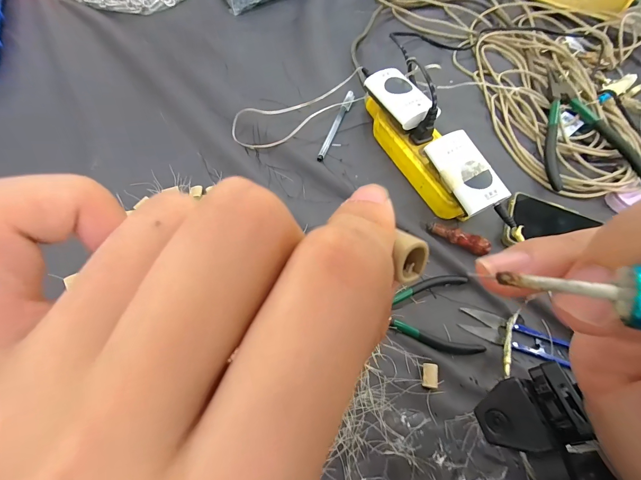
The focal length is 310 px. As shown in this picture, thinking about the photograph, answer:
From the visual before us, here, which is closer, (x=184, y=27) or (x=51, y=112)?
(x=51, y=112)

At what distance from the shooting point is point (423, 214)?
0.370m

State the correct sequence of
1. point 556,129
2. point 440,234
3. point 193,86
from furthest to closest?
point 193,86 > point 556,129 > point 440,234

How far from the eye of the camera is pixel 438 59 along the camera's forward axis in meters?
0.515

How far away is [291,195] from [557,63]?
467 mm

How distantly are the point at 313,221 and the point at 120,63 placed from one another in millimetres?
409

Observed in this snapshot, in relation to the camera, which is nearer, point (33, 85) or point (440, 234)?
point (440, 234)

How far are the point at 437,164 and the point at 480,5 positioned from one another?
1.513 ft

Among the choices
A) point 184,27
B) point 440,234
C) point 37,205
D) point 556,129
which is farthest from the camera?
point 184,27

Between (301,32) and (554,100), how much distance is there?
1.328 feet

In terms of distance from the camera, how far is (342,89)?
0.461 m

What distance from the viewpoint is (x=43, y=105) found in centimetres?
42.9

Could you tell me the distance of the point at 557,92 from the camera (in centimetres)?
44.5

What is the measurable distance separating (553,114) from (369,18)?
1.100 feet

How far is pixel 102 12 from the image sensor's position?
0.523 m

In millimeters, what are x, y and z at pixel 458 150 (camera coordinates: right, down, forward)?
(149, -97, 332)

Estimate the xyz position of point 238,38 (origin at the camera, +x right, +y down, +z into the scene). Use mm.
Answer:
(-135, -334, 511)

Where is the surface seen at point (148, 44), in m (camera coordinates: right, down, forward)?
(-0.274, -0.313, 0.491)

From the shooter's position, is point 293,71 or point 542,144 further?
point 293,71

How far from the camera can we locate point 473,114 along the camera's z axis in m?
0.445

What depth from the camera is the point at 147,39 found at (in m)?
0.496

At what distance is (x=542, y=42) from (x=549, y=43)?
0.011 meters

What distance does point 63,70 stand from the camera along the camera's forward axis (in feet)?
1.533
